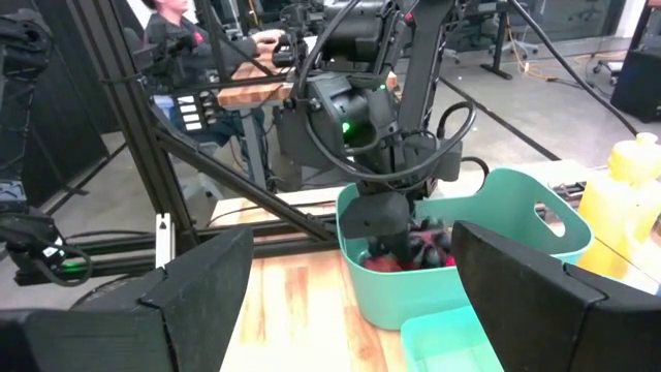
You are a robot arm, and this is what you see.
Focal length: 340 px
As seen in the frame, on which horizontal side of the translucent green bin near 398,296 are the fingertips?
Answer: Left.
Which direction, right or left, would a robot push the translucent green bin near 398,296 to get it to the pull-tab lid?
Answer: Right.
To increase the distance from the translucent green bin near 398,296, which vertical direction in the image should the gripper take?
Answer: Up.
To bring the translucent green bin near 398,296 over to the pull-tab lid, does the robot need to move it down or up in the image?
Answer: Up.
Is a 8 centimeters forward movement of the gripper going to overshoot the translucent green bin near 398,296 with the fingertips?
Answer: No.
